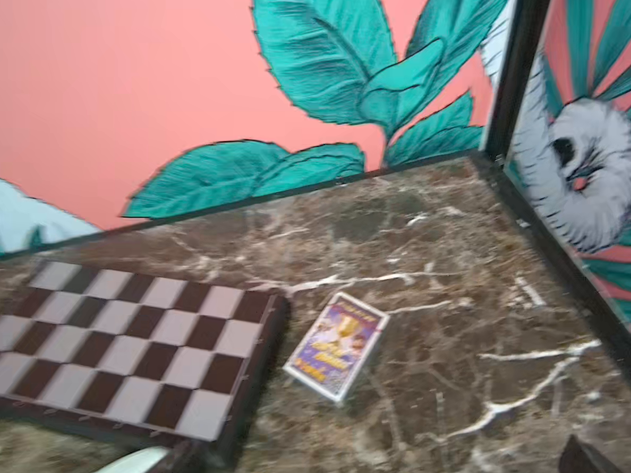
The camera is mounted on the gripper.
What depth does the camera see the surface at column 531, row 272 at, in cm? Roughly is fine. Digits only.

36

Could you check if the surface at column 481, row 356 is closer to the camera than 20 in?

Yes

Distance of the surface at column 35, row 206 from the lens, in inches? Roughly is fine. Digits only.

20

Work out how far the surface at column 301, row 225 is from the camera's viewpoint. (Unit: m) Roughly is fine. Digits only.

0.47

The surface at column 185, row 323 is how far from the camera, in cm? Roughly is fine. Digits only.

37

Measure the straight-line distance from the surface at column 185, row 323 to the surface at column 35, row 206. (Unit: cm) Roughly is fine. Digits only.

28

